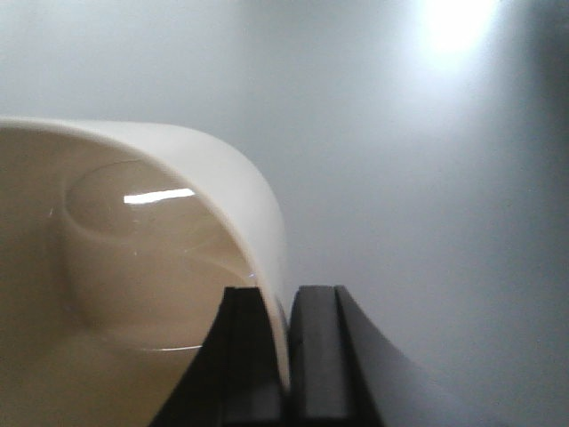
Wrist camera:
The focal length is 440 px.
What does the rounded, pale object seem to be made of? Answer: It looks like smooth, glossy plastic, though it could be glazed ceramic.
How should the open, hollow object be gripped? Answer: Grip its rim gently with one finger inside and one outside, and avoid squeezing hard.
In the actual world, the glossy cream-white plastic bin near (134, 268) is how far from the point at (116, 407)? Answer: 5.3 centimeters.
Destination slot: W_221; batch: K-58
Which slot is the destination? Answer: Slot W_221
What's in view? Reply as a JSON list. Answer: ["cream-white rounded container", "dark gripper fingers", "grey surface"]
